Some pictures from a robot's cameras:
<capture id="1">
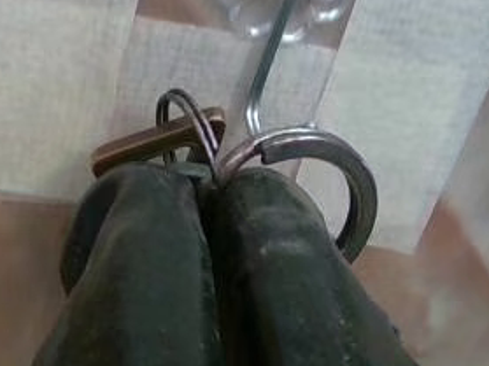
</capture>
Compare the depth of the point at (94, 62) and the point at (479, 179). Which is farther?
point at (479, 179)
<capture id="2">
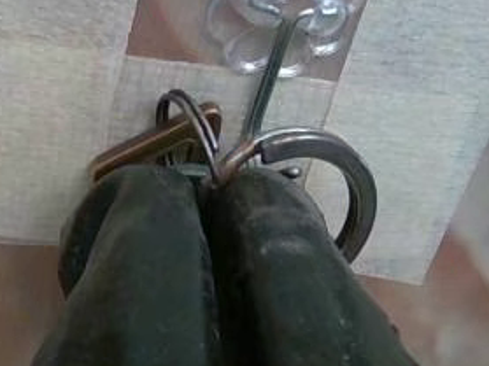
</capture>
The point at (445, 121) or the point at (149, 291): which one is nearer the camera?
point at (149, 291)
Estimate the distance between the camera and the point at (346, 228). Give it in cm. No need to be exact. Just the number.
13
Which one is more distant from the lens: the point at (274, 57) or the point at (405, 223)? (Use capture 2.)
point at (405, 223)
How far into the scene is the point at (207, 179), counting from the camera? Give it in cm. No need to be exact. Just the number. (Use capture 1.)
11
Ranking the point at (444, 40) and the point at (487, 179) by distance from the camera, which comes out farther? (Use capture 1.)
point at (487, 179)
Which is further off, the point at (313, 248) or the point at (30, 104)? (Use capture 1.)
point at (30, 104)
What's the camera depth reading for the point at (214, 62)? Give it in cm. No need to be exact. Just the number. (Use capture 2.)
11
